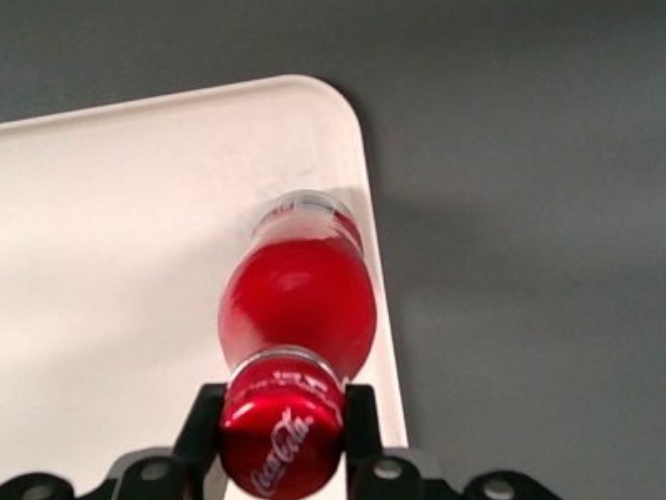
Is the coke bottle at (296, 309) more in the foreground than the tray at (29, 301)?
Yep
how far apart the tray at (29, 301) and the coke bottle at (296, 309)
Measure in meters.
0.224 m
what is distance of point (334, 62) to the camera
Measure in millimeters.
312 mm
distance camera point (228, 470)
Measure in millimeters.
126 mm
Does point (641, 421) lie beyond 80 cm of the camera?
Nope
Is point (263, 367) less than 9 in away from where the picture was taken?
Yep
